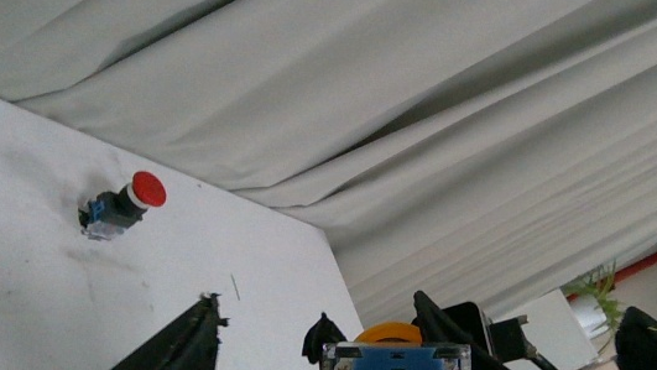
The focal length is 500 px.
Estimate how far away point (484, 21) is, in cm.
57.6
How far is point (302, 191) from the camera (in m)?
0.774
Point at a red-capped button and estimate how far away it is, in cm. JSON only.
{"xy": [150, 191], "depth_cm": 46.1}
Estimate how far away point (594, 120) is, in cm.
88.2
